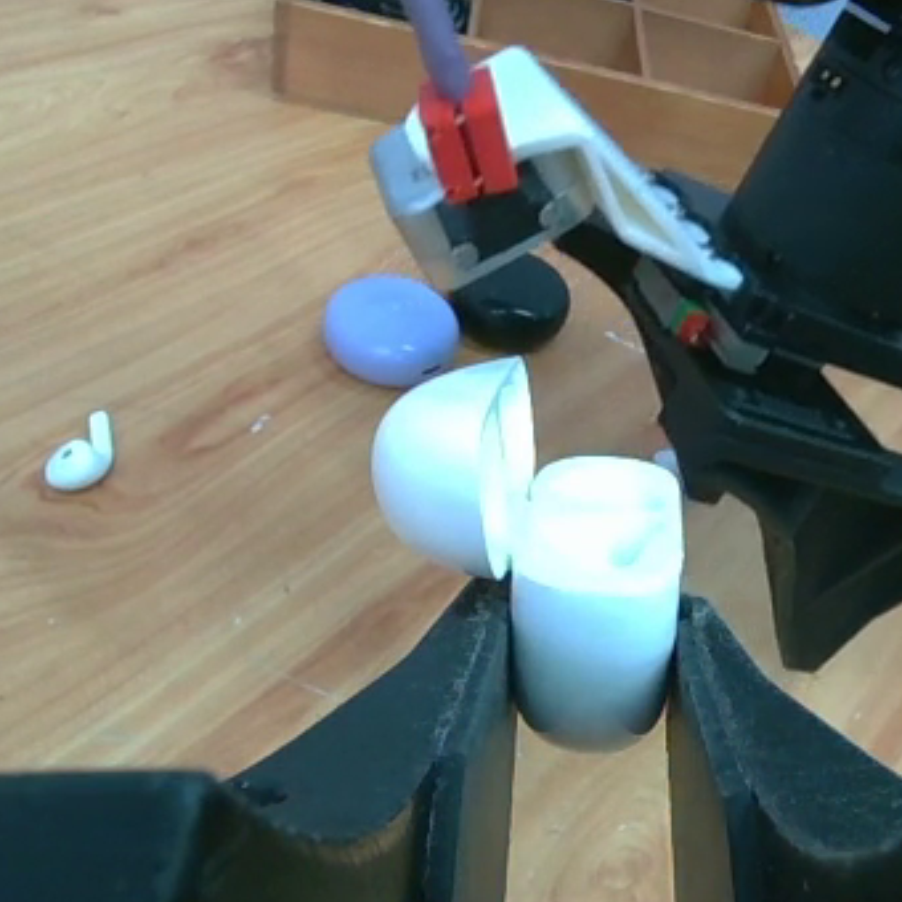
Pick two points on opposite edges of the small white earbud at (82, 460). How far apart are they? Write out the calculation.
Physical span ≈ 2.5 cm
Endpoints: (54, 489), (110, 433)
Span in pixels = √((110 - 54)² + (489 - 433)²) = 79 px
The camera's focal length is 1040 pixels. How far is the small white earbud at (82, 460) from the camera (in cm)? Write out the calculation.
Depth = focal length · physical span / span in pixels = 1040 · 2.5 / 79 = 32.9 cm
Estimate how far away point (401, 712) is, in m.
0.10
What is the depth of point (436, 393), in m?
0.13
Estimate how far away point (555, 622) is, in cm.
11.7
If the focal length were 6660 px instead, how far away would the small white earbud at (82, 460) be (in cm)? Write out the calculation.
Depth = focal length · physical span / span in pixels = 6660 · 2.5 / 79 = 210.8 cm
